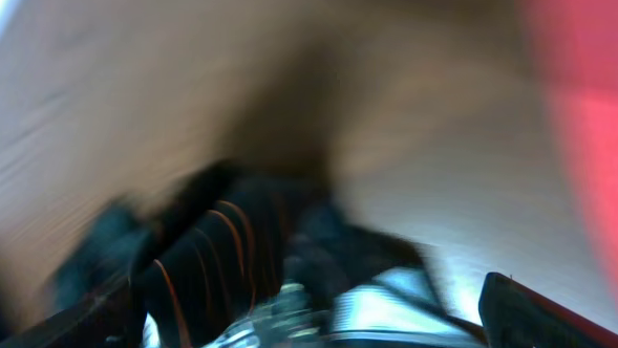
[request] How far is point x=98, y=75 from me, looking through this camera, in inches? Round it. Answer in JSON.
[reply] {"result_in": 13}
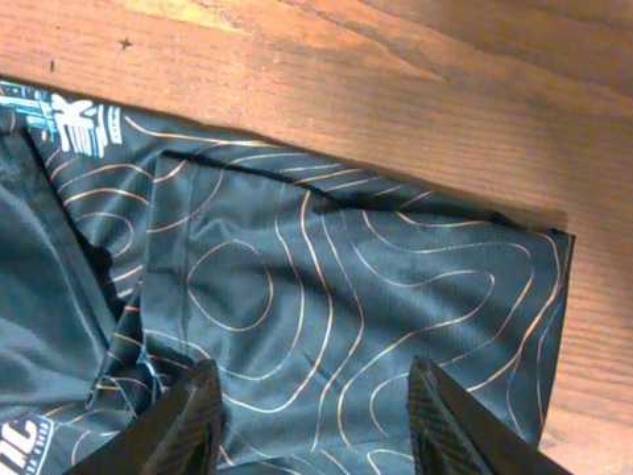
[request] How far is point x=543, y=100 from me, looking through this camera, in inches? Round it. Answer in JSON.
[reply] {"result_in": 9}
